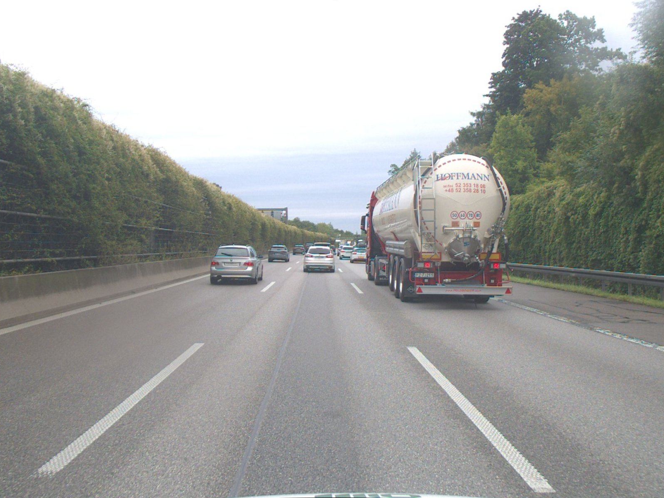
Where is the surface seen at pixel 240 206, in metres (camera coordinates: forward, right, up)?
(54.05, -7.43, 3.27)

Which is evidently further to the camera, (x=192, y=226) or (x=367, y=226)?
(x=192, y=226)

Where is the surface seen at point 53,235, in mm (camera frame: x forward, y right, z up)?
(16737, -6950, 325)

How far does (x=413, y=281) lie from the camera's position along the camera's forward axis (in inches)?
692

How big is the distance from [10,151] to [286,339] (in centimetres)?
776

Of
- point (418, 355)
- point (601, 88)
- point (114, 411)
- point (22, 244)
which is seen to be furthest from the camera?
point (601, 88)

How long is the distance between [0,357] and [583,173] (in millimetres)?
21060

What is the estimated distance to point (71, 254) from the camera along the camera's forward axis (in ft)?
58.8

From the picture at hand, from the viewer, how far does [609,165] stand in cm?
2381

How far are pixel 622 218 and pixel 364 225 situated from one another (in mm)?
11056

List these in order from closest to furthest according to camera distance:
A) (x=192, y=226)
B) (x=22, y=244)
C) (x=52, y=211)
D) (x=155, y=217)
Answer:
(x=22, y=244), (x=52, y=211), (x=155, y=217), (x=192, y=226)

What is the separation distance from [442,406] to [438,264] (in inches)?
379

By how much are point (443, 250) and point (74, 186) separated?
9.27 metres

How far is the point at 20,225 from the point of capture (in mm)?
14750

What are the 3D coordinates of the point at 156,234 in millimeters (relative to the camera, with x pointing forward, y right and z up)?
(28447, -7467, 581)

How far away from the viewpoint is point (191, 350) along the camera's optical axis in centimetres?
961

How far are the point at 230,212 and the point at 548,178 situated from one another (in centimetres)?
2172

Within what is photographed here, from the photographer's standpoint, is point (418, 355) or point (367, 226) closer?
point (418, 355)

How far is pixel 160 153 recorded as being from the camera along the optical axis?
2801 cm

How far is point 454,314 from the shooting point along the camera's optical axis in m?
15.2

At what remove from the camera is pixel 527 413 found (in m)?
6.27

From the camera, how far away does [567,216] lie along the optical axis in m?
30.1

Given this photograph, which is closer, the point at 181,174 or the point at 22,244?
the point at 22,244
